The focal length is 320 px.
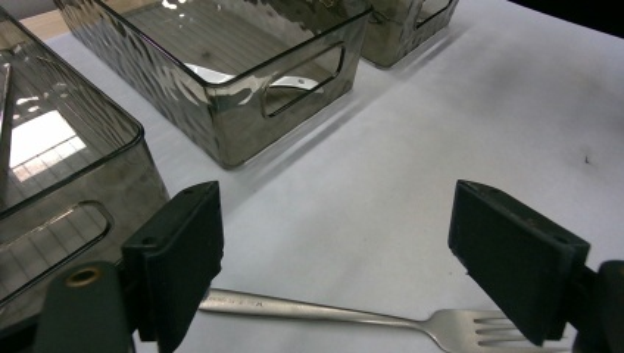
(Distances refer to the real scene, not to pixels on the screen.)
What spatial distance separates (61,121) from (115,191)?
14.4cm

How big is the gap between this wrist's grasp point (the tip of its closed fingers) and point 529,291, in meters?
0.06

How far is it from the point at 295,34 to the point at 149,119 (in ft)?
0.52

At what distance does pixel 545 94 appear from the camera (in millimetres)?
325

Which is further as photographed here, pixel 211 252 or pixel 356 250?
pixel 356 250

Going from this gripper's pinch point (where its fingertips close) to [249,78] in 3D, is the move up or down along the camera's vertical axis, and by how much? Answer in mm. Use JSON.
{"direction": "up", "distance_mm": 63}

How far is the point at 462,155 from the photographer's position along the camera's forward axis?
261mm

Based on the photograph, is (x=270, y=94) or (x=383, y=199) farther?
(x=270, y=94)

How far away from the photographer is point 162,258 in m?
0.06

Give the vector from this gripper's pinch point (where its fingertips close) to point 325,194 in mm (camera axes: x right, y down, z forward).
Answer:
(0, 7, 113)

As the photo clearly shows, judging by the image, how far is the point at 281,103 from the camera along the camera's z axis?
272mm

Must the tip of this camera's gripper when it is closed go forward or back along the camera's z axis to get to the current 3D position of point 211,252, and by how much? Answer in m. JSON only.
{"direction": "back", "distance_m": 0.024}

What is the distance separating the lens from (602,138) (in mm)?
290

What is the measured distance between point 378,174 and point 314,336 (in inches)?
4.83

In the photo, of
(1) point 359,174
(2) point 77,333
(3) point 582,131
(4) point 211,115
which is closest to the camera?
(2) point 77,333

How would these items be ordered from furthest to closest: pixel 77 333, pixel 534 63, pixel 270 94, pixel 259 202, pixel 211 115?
1. pixel 534 63
2. pixel 270 94
3. pixel 259 202
4. pixel 211 115
5. pixel 77 333

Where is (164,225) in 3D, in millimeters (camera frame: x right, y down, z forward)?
(-33, 11, 72)

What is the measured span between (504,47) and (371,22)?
0.19 metres

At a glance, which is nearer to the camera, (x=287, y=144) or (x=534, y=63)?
(x=287, y=144)

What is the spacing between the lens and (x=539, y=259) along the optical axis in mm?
68

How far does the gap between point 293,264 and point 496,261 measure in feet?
0.43

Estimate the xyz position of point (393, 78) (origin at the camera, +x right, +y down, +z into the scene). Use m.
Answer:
(0.083, -0.097, 0.316)

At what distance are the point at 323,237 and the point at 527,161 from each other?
190 millimetres

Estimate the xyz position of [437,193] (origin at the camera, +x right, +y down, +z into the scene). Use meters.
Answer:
(0.094, 0.013, 0.234)

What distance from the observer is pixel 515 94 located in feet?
1.05

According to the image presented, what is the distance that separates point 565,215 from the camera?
233 millimetres

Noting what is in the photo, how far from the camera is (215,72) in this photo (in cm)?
27.8
